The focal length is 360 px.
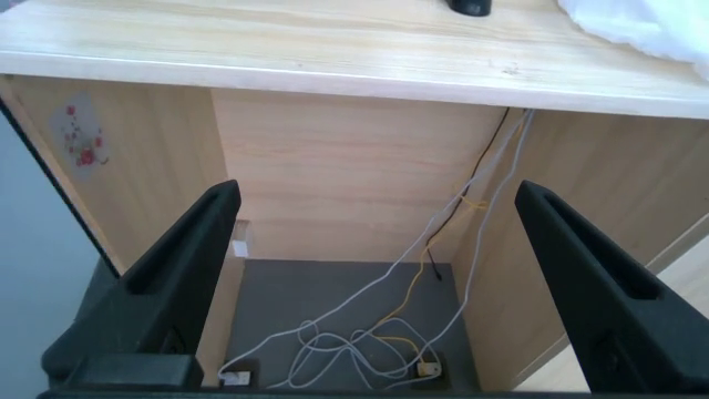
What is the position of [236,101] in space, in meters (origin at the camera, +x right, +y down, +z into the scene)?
(-0.273, -0.244, 0.855)

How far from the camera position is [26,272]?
1.072m

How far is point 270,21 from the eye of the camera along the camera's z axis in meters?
0.362

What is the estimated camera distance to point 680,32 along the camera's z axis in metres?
0.359

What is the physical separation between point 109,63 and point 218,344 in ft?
2.930

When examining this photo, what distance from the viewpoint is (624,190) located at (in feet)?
2.033

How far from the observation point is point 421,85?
0.298m

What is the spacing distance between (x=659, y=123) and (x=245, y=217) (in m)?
1.000

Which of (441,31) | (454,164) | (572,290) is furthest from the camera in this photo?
(454,164)

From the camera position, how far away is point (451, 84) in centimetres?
29.9

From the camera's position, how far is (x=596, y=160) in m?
0.678

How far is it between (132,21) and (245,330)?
0.969 m

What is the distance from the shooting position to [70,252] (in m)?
1.160

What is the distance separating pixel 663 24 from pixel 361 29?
11.89 inches

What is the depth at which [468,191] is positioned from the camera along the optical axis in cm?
108.0

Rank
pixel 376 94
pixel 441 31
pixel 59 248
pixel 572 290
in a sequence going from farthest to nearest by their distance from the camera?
pixel 59 248 → pixel 441 31 → pixel 376 94 → pixel 572 290

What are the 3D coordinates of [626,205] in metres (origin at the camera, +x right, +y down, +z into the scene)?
(0.448, -0.003, 0.613)

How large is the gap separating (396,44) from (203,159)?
59.3cm

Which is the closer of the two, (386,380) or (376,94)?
(376,94)

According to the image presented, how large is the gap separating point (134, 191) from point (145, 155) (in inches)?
2.51

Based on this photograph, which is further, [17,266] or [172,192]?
[17,266]

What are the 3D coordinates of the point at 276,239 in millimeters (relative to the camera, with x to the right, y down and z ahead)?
(-257, 108, 1221)
